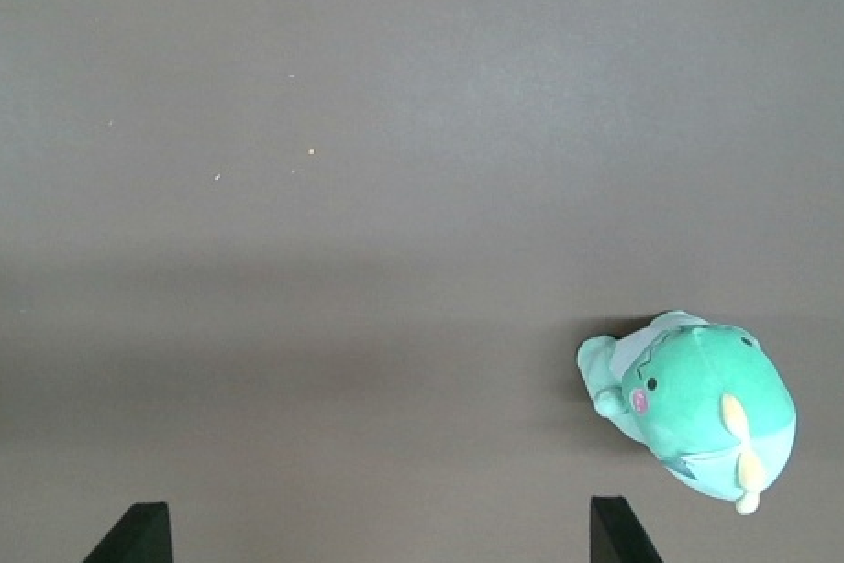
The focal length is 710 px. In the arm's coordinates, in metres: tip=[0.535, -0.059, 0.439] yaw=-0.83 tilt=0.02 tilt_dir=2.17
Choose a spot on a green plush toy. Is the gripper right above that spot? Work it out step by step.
Green plush toy: pixel (690, 387)
Where the gripper would land: (418, 265)
Error right in the picture ≈ 0.171 m
Error up in the picture ≈ -0.057 m
Picture right, in the arm's axes = (cos(yaw), sin(yaw)) = (cos(-0.83), sin(-0.83)) = (0.675, -0.738)
Picture up, in the arm's axes = (-sin(yaw), cos(yaw)) = (0.738, 0.675)
Move = error right × picture right + error up × picture up = 0.171 × (0.675, -0.738) + (-0.057) × (0.738, 0.675) = (0.073, -0.165) m
Goal = tip + move = (0.535, -0.059) + (0.073, -0.165) = (0.608, -0.224) m
Distance to move = √(0.073² + (-0.165)²) = 0.180 m
Lined up (within 0.02 m)? 0.180 ≥ 0.02, so no
